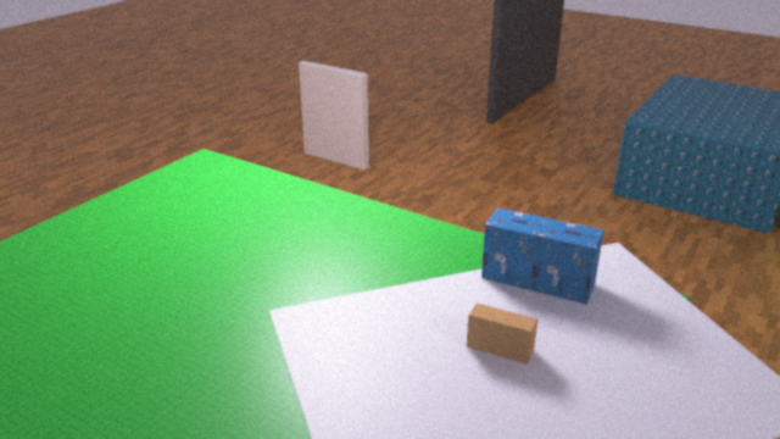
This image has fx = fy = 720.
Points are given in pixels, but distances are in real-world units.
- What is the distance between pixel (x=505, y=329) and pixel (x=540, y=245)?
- 16.3 cm.
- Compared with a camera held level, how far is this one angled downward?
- 29°.
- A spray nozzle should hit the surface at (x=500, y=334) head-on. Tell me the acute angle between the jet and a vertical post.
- 90°.
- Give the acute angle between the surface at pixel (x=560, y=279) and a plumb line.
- 0°.
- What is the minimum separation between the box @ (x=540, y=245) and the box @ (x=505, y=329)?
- 12.9 cm.
